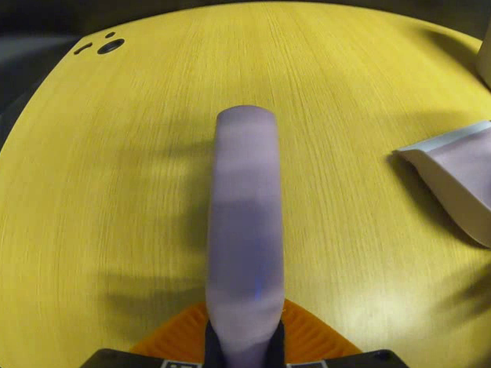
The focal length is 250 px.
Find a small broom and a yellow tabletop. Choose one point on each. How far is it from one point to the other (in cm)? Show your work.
Small broom: pixel (245, 213), depth ≈ 11.8 cm
Yellow tabletop: pixel (110, 197), depth ≈ 21.9 cm
Difference across the image ≈ 12.9 cm
Depth difference = 21.9 - 11.8 = 10.1 cm
Total distance = sqrt(difference across the image^2 + depth difference^2) = sqrt(12.9^2 + 10.1^2) = 16.4 cm
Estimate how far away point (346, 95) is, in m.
0.253
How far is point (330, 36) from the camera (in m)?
0.308
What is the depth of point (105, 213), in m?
0.213
